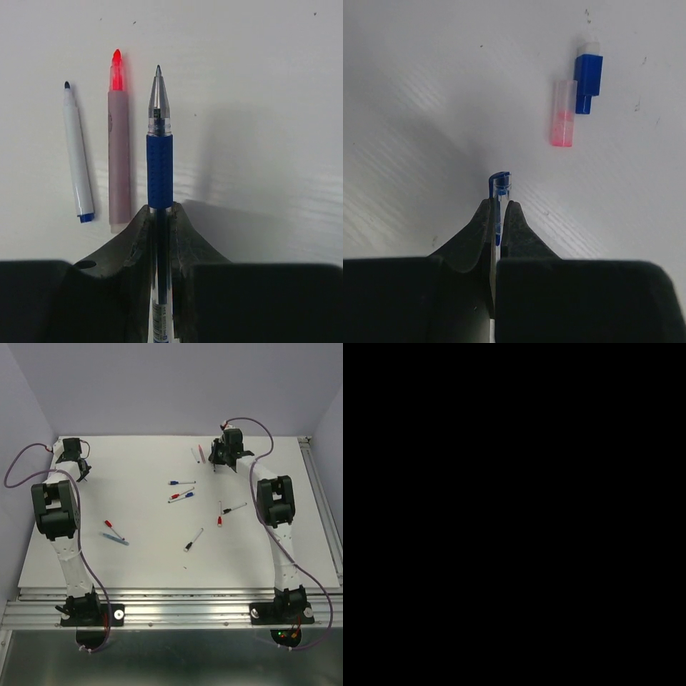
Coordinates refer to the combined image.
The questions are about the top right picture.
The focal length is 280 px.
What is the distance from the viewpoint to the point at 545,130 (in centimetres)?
17.3

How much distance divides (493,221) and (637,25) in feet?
0.509

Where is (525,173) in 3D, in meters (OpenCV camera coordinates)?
(0.007, 0.001, 0.174)

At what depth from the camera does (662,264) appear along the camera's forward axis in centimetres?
20.8

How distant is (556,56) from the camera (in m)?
0.167

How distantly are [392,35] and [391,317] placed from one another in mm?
155

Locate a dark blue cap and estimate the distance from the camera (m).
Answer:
(588,75), 0.163 m

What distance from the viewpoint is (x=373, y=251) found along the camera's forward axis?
0.161 metres

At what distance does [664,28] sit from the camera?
0.180m

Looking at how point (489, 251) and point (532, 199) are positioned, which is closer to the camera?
point (489, 251)

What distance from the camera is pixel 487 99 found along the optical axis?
162mm

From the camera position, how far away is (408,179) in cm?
16.0

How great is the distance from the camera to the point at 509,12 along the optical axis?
0.518ft

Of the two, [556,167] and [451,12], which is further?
[556,167]

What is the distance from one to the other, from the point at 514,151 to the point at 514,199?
0.100 ft

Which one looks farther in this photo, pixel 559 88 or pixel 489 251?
pixel 559 88

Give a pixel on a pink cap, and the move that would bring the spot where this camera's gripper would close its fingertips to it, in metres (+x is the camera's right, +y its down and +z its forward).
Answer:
[563,114], offset (0.036, -0.052, 0.018)

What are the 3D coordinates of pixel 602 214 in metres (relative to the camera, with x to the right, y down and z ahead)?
(0.060, 0.030, 0.190)

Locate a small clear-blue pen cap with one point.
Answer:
[499, 186]

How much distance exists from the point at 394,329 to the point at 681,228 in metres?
0.227
